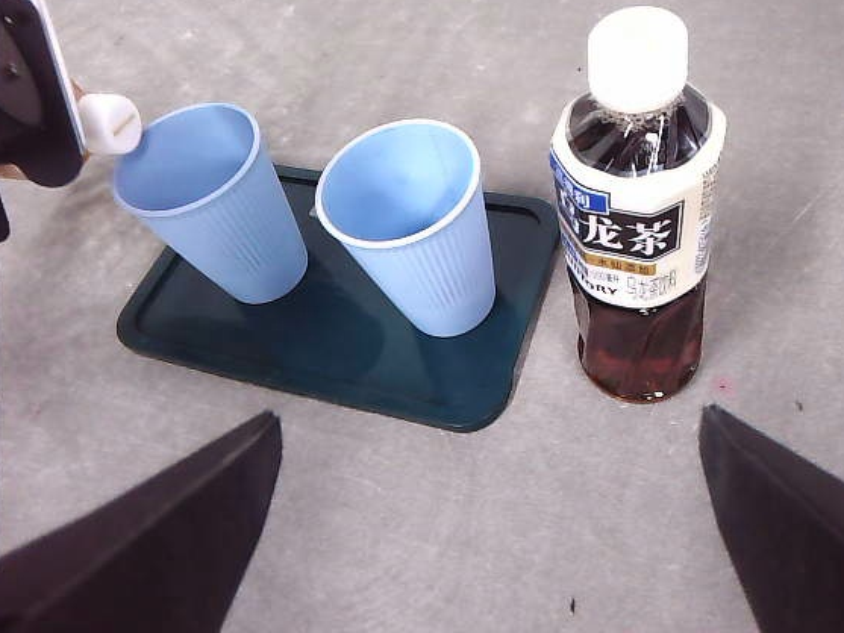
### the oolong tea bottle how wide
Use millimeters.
56 mm.

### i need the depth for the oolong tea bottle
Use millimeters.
231 mm.

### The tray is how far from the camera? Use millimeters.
410 mm.

